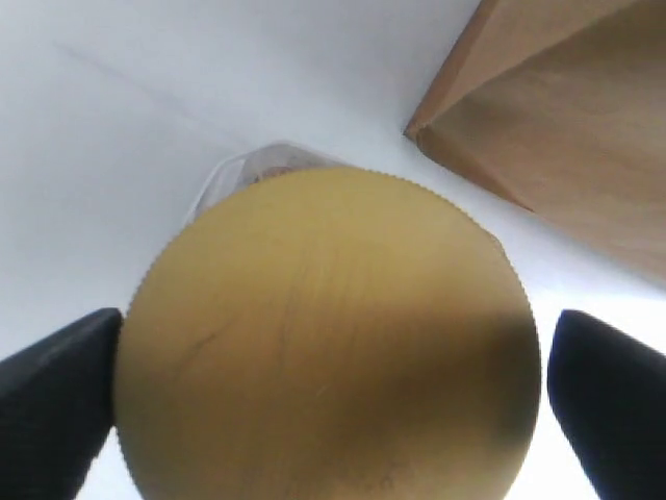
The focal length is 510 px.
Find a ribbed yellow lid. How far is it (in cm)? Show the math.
Pixel: (328, 345)
Edge pixels: (124, 322), (534, 322)
Size in pixels = 534 - 124 = 410 px
True size ~ 9.1 cm
Depth = focal length * true size / size in pixels = 510 * 9.1 / 410 = 11.3 cm
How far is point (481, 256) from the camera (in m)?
0.117
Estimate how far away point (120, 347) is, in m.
0.112
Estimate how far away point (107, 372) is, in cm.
11.1
